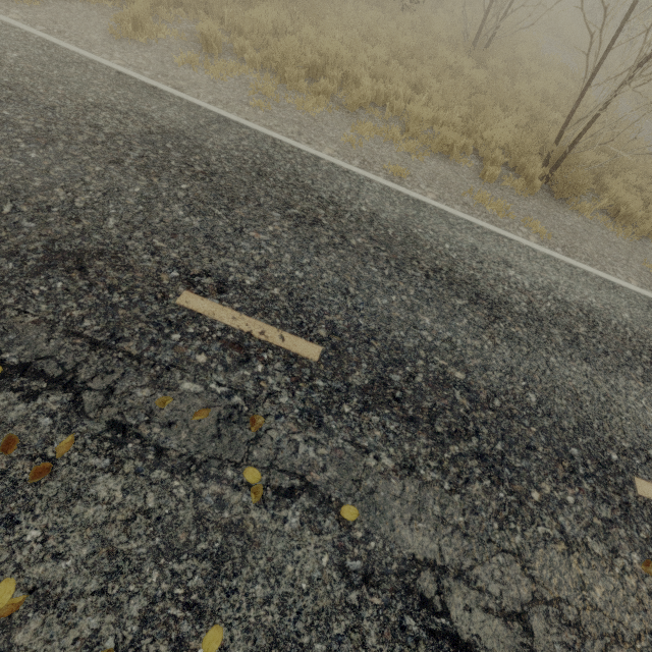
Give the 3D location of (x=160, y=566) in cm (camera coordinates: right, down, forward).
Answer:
(-110, 160, 217)

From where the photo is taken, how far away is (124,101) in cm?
484

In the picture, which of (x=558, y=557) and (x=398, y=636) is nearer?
(x=398, y=636)

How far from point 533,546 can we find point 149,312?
3.98 metres

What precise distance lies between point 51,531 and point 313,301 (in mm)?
2745

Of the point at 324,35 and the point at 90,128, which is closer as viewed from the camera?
the point at 90,128

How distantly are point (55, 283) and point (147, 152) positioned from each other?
231 centimetres

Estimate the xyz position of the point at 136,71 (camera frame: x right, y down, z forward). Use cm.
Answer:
(-329, -441, 565)

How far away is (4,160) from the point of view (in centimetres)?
363

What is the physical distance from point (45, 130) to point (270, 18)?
5804 millimetres

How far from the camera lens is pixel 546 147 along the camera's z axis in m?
8.23

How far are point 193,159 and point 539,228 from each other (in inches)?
234

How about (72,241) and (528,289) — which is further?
(528,289)

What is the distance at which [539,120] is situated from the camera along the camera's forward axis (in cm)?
899

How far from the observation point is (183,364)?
2891mm

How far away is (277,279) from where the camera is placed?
3.65 meters

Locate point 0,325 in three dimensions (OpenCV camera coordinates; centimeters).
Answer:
(-270, 0, 270)

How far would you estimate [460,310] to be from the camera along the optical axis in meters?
4.09

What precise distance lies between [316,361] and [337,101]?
6.41m

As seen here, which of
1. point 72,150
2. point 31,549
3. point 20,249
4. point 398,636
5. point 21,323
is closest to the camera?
point 31,549

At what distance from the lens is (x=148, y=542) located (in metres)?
2.21

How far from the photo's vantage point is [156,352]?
288cm

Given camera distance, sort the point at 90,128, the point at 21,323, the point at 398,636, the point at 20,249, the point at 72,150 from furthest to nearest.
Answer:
the point at 90,128
the point at 72,150
the point at 20,249
the point at 21,323
the point at 398,636
